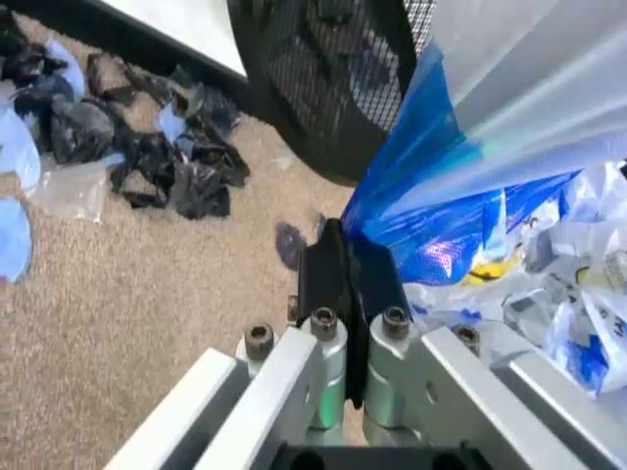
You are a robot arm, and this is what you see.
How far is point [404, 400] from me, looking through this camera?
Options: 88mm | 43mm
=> 88mm
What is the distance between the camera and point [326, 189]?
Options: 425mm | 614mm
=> 614mm
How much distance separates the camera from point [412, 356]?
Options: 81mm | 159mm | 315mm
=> 81mm
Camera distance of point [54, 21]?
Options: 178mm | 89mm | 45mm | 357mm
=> 357mm
